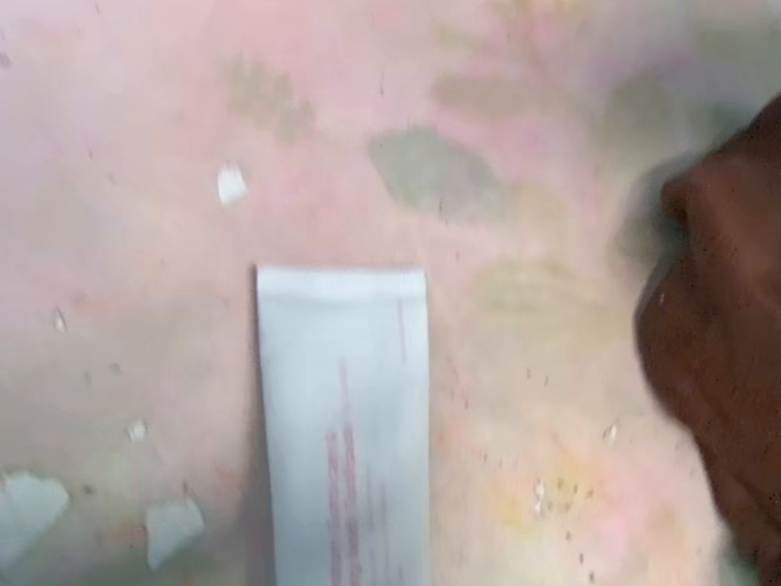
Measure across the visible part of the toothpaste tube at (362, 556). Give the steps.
Physical size ≈ 4.0 cm
Endpoints: (273, 558), (429, 555)
Size in pixels = √((429 - 273)² + (558 - 555)²) = 156 px
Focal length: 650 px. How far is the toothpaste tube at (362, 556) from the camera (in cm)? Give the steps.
Depth = focal length · physical size / size in pixels = 650 · 4.0 / 156 = 16.7 cm
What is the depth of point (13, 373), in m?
0.163
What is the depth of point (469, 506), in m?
0.178
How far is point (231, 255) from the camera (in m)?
0.185
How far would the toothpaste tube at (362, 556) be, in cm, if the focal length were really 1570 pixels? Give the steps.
Depth = focal length · physical size / size in pixels = 1570 · 4.0 / 156 = 40.3 cm
